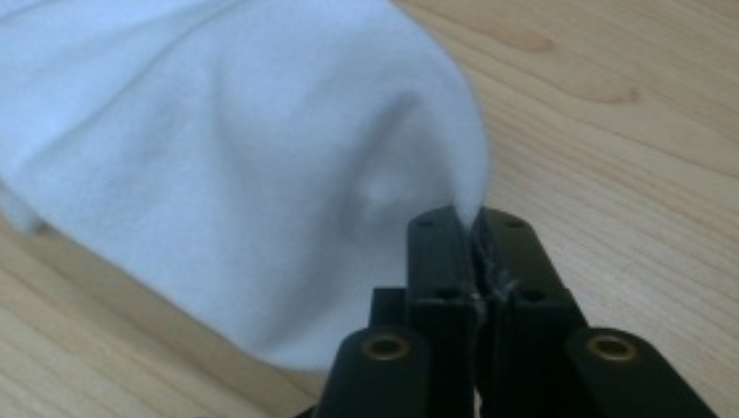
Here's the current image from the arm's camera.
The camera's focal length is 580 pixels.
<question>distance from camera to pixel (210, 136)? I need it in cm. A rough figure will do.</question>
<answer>13 cm</answer>
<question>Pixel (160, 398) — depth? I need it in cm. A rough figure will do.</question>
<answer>15 cm</answer>
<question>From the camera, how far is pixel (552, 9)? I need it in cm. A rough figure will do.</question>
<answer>20 cm</answer>
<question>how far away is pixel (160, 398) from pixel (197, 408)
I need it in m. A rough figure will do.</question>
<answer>0.01 m</answer>
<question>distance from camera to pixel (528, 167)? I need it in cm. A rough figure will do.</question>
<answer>18 cm</answer>
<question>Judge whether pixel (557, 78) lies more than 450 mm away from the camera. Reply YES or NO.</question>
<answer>NO</answer>
